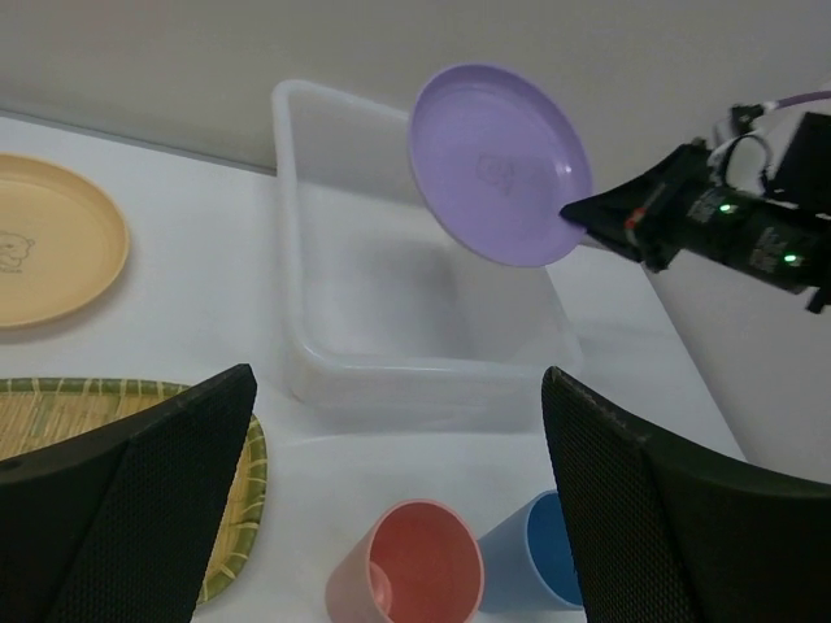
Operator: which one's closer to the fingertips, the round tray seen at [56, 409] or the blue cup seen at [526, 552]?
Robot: the blue cup
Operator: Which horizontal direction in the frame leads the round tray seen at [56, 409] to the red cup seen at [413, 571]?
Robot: right
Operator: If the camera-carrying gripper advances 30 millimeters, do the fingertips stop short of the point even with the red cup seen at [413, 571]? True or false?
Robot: false
